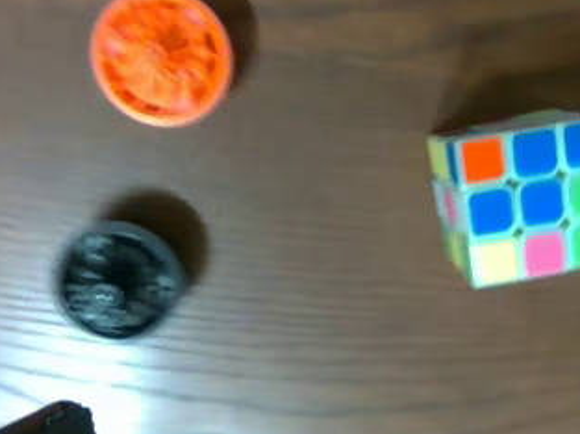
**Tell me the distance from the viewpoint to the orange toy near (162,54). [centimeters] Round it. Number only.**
23

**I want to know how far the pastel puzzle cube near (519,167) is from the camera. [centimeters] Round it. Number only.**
22

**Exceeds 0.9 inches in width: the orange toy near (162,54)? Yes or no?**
yes

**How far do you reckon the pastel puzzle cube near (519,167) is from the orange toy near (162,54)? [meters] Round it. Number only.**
0.14

